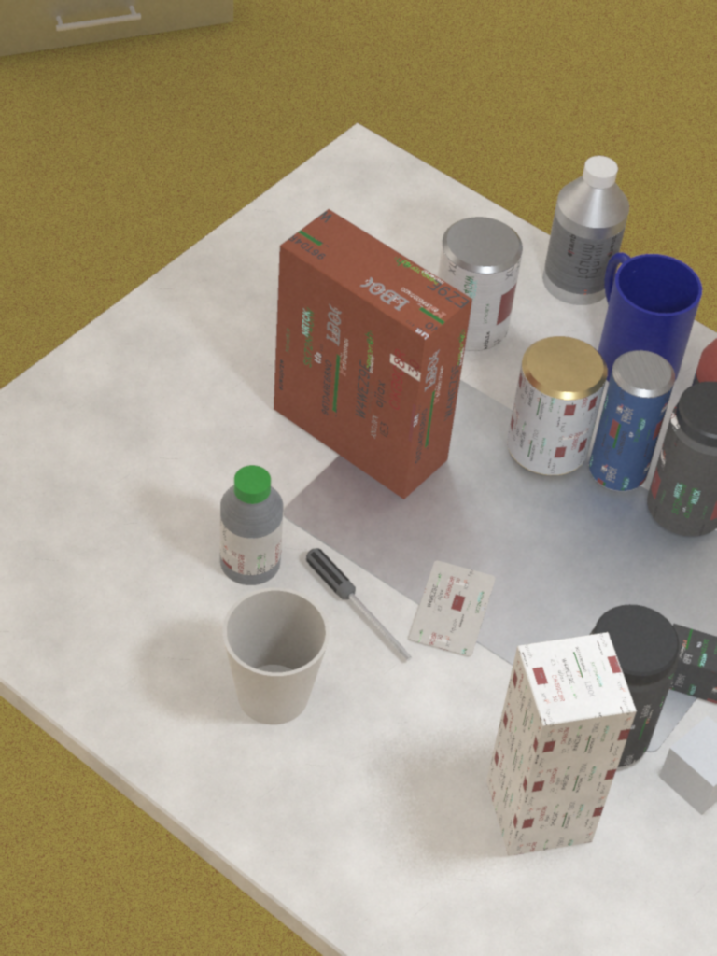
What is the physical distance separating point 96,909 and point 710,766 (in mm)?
1160

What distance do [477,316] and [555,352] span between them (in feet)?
0.428

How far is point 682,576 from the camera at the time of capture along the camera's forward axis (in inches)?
61.69

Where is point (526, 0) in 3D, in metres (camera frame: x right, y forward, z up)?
(0.331, 3.608, 0.944)

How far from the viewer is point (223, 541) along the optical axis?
1.509 metres

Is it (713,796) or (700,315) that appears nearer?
(713,796)

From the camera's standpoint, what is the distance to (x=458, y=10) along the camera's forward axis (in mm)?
3573

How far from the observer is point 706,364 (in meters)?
1.564

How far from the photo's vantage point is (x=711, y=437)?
4.892ft

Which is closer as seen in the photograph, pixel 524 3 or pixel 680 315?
pixel 680 315

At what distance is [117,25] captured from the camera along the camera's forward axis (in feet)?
11.206

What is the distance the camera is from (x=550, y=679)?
4.158ft

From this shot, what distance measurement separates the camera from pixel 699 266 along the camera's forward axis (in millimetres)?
3156

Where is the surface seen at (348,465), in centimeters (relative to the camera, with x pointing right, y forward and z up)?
(-0.9, 162.2, 1.1)

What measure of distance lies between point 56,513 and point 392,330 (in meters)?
0.341

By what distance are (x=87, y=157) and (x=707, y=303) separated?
111.6 centimetres

